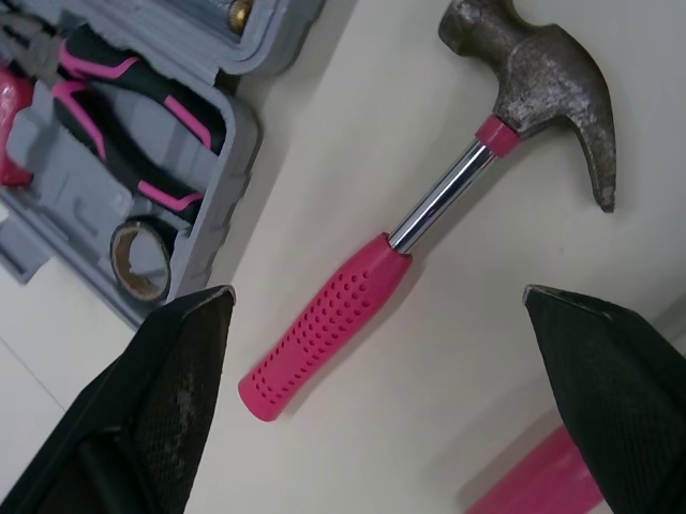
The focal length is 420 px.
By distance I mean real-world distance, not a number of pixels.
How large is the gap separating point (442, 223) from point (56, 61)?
0.191 m

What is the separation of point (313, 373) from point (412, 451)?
0.166ft

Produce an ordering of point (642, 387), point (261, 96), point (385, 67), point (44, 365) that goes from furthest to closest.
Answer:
1. point (44, 365)
2. point (261, 96)
3. point (385, 67)
4. point (642, 387)

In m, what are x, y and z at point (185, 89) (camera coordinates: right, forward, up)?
(-0.062, 0.165, 0.066)

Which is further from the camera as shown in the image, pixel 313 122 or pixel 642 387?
pixel 313 122

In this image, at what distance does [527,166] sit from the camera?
0.132 m

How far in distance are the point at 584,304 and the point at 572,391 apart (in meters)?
0.017

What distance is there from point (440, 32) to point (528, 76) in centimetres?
3.0

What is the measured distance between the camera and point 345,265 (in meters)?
0.157

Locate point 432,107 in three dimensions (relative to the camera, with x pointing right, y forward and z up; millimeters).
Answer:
(30, 141, 51)

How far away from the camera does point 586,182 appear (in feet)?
0.415

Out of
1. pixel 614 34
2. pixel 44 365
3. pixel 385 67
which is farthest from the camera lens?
pixel 44 365

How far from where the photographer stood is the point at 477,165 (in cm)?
12.9

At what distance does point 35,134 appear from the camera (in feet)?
0.701

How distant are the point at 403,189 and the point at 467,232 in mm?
27

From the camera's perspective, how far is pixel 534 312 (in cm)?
9.7

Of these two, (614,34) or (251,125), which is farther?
(251,125)

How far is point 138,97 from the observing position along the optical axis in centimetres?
18.3

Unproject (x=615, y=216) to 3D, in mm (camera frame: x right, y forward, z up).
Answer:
(81, 125, 12)

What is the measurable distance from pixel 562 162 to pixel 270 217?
0.109 metres

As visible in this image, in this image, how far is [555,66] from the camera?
11.4cm

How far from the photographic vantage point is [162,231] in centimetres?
19.1

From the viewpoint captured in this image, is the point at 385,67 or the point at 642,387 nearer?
the point at 642,387
